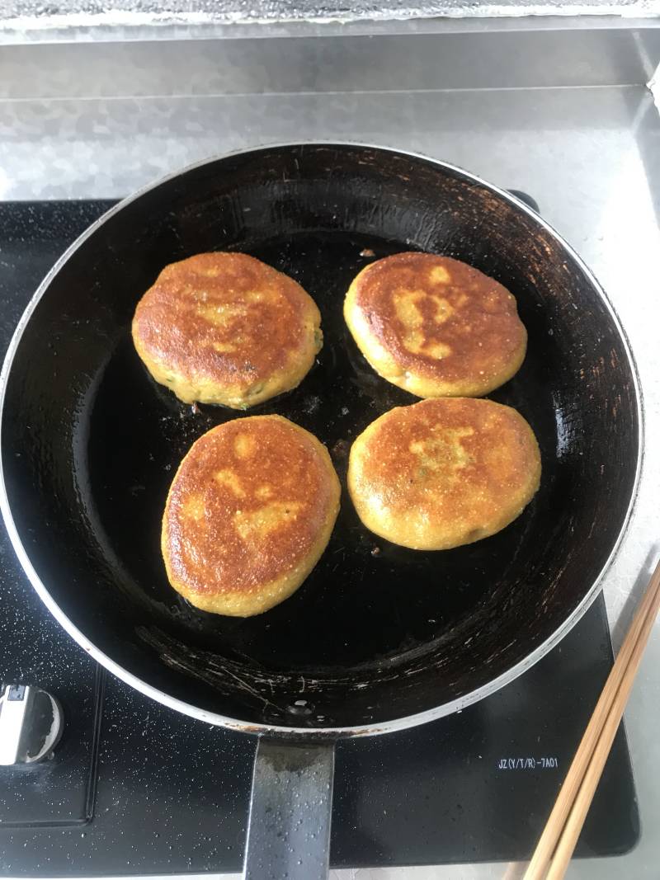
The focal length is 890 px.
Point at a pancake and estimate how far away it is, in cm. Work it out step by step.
Pixel: (249, 515)
Opposite edges: (201, 607), (293, 424)
Span in the image = sqrt((293 - 201)^2 + (607 - 424)^2) = 205 px
Actual span: about 8.7 cm
Depth = focal length * actual span / span in the image = 890 * 8.7 / 205 = 37.8 cm
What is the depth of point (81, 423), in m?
0.41
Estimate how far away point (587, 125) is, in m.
0.52
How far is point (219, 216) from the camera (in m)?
0.44
